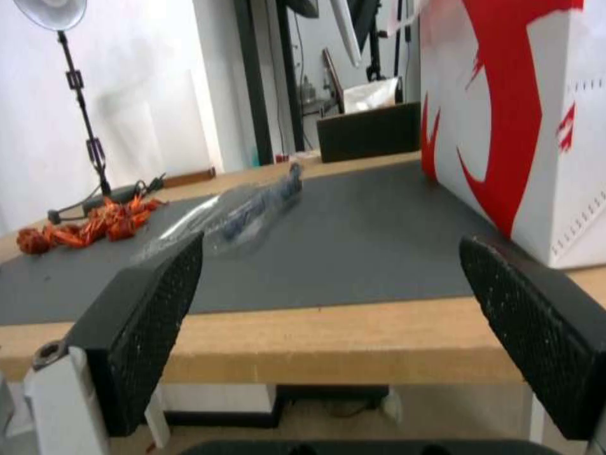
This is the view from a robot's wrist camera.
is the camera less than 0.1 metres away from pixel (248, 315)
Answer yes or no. no
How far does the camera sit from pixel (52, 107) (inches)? 38.3
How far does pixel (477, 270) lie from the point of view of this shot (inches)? 4.2
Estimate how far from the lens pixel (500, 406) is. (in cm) 104.8
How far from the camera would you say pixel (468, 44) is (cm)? 27.8
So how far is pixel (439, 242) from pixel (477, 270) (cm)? 20.5
